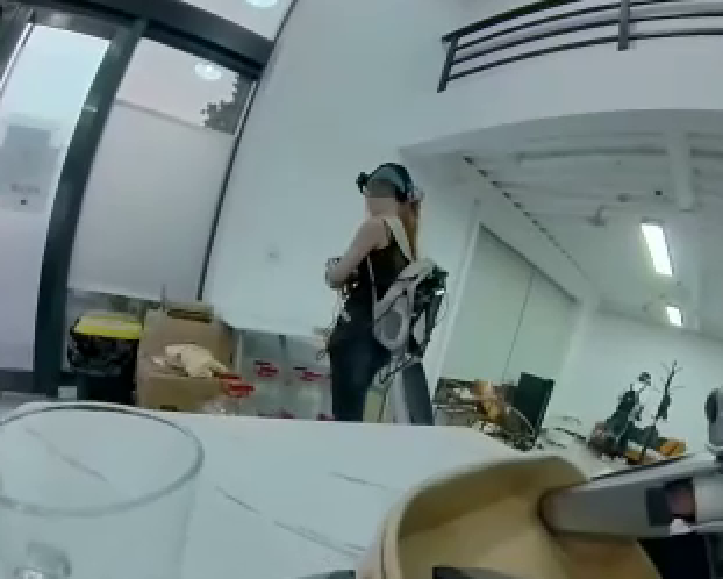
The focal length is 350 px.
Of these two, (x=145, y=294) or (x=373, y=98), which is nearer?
(x=145, y=294)

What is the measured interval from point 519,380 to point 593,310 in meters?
1.978

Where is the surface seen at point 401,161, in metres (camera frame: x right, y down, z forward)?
(0.322, -1.098, 3.079)

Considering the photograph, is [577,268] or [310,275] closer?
[310,275]

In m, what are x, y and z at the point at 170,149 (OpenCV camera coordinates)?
(-1.282, -1.011, 2.350)

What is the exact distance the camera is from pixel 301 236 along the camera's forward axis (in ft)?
8.639

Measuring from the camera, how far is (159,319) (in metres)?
1.861

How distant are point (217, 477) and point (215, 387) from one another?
142.5 cm

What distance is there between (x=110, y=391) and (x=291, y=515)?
81.43 inches

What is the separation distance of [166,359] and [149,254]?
101.9 centimetres

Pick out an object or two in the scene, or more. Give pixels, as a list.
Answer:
- glass (82, 510)

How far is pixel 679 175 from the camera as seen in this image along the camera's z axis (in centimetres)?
193.1

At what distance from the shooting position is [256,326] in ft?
6.708

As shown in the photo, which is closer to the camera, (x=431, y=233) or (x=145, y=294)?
(x=145, y=294)

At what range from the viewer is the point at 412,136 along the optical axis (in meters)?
2.986

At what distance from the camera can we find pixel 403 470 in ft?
1.133

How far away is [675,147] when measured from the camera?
1746 millimetres

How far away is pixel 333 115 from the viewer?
273.8 cm
